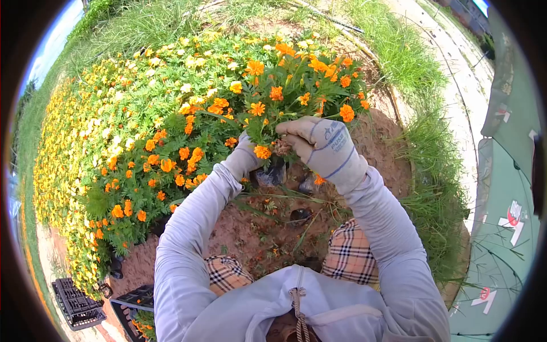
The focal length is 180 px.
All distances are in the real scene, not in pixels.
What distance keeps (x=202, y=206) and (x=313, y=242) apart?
0.50 m

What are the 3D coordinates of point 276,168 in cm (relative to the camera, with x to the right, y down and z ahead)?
(0.0, -1.6, 37.0)

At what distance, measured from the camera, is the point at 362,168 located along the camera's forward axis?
0.712 feet

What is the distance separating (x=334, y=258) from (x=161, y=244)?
0.37 m

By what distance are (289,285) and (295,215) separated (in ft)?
1.23

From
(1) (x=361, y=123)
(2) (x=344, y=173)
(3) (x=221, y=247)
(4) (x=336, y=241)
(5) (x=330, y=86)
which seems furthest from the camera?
(1) (x=361, y=123)

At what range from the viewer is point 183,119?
0.44m

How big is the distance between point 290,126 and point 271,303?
26.6 cm

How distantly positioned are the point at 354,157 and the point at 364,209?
79 millimetres

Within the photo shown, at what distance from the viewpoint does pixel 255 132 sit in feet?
0.92

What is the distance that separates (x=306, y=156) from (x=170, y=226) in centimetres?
26.2

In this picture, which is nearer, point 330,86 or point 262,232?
point 330,86

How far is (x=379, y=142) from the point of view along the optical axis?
2.445ft

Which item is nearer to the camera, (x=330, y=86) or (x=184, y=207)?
(x=184, y=207)

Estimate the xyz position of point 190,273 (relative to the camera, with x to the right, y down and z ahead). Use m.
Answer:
(-0.135, 0.152, 0.218)

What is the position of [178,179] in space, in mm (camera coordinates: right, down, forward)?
(-289, 13, 462)

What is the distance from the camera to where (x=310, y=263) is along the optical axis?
1.999 feet

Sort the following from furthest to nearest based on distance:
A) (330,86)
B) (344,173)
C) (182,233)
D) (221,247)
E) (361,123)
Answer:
(361,123) > (221,247) > (330,86) > (182,233) > (344,173)

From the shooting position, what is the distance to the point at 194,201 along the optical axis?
29.3cm

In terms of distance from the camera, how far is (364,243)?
313mm

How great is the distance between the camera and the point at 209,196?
11.77 inches

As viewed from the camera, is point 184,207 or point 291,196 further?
point 291,196

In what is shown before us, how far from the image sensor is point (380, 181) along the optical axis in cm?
22.1
